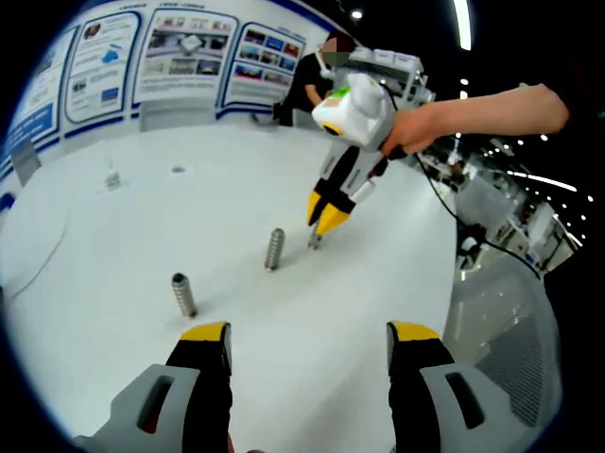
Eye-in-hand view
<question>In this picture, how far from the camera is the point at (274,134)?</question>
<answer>92.4 cm</answer>
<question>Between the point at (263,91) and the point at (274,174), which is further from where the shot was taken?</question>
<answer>the point at (263,91)</answer>
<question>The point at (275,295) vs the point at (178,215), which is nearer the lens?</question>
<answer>the point at (275,295)</answer>
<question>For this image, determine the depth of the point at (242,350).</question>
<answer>15.4 cm</answer>
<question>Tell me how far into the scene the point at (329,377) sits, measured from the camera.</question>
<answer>15.2 cm</answer>
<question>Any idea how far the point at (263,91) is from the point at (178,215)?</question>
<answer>239.9 cm</answer>
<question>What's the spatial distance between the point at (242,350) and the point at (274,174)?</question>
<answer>42.1 cm</answer>
